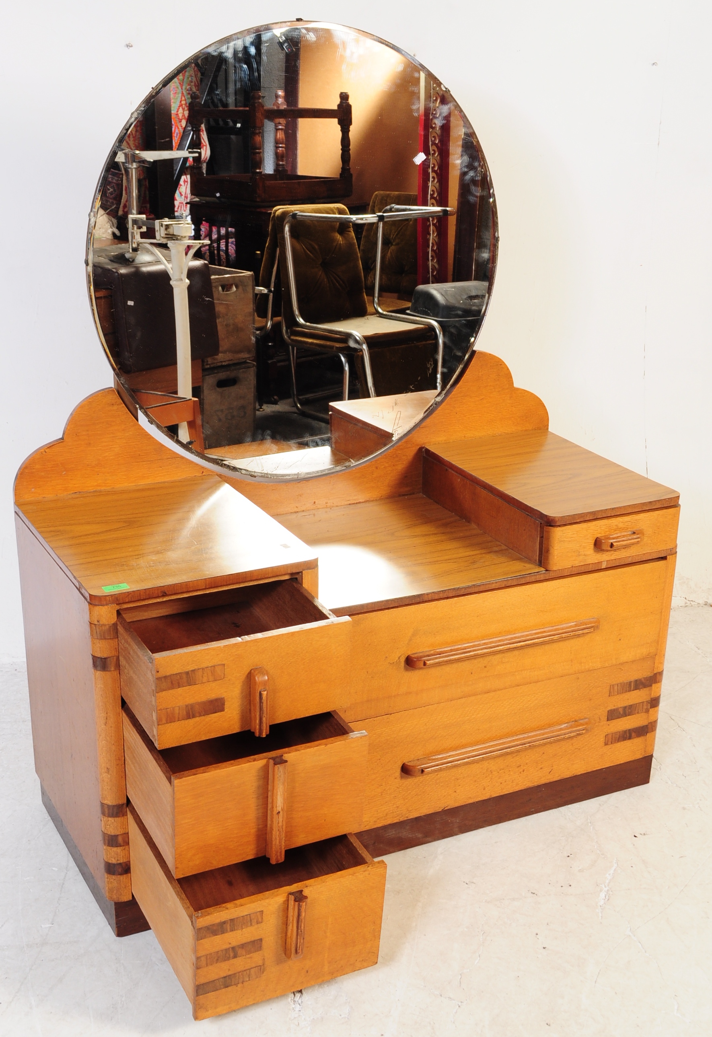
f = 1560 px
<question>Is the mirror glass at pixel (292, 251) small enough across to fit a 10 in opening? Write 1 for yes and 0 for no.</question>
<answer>0</answer>
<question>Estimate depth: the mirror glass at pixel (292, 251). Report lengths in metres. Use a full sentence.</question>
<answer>Along the camera's viewing axis, the mirror glass at pixel (292, 251) is 2.614 m out.</answer>
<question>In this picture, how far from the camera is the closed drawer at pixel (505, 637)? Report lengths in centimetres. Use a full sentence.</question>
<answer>The closed drawer at pixel (505, 637) is at a depth of 258.3 cm.</answer>
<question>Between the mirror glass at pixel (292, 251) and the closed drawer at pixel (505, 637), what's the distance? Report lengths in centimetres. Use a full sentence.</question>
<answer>In the real scene, the mirror glass at pixel (292, 251) and the closed drawer at pixel (505, 637) are separated by 73.4 cm, point to point.</answer>
